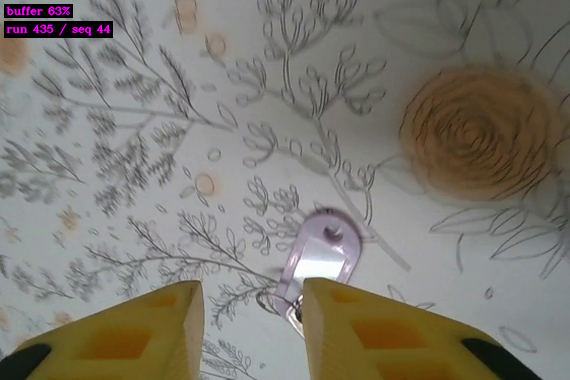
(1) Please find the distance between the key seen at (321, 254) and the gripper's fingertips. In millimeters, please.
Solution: 51 millimetres
